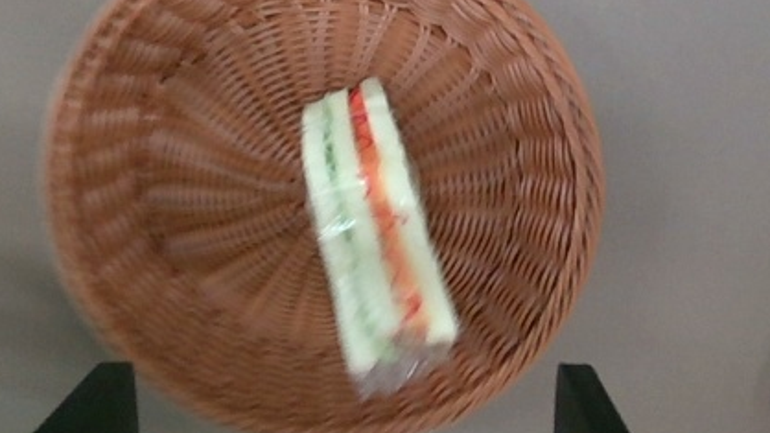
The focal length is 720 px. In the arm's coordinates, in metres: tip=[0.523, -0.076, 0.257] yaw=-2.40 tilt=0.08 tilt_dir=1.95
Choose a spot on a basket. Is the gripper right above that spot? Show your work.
Basket: at (188, 257)
Where the gripper would land: (389, 155)
Gap right in the image ≈ -0.123 m
Gap up in the image ≈ -0.075 m
Image right, in the arm's axes = (cos(yaw), sin(yaw)) = (cos(-2.40), sin(-2.40)) = (-0.737, -0.675)
Image up, in the arm's axes = (-sin(yaw), cos(yaw)) = (0.675, -0.737)
Move = gap right × image right + gap up × image up = -0.123 × (-0.737, -0.675) + (-0.075) × (0.675, -0.737) = (0.040, 0.138) m
Target = tip + move = (0.523, -0.076) + (0.040, 0.138) = (0.563, 0.062) m
Length of the move = √(0.040² + 0.138²) = 0.144 m
Lined up (within 0.02 m)? 0.144 ≥ 0.02, so no
